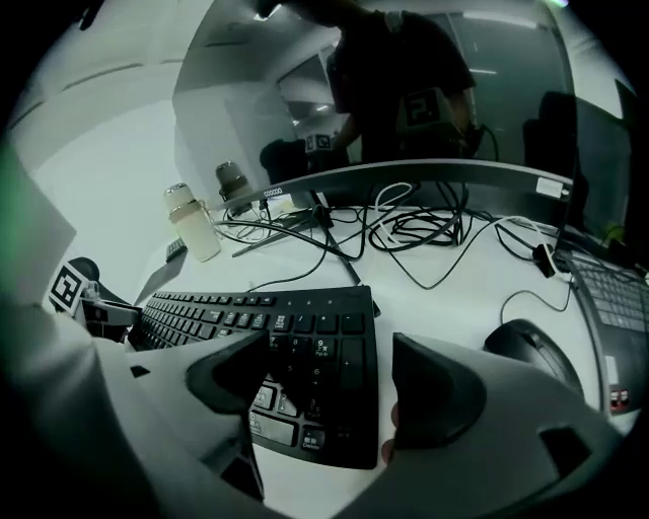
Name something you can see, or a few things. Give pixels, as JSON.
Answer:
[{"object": "keyboard", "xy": [254, 314]}, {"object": "mouse", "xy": [532, 350]}]

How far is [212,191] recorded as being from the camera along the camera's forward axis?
167.5 centimetres

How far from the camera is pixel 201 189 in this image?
1563 mm
